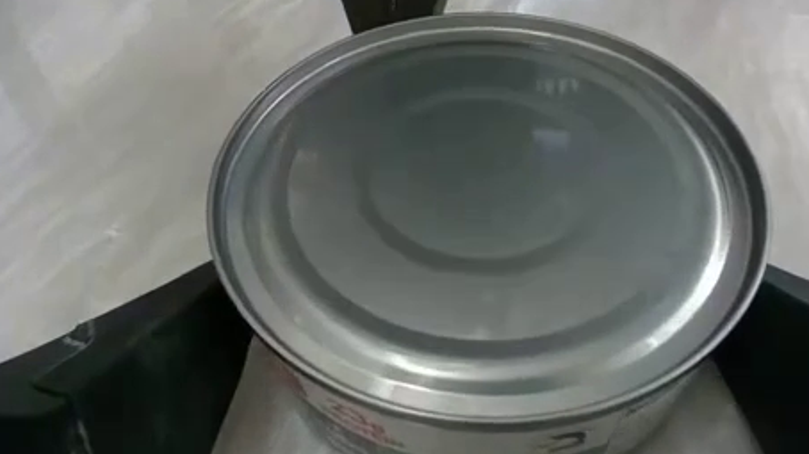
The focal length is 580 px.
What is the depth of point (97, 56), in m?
0.208
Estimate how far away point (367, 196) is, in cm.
9.6
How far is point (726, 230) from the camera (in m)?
0.087
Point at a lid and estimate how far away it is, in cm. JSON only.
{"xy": [490, 198], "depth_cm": 9.6}
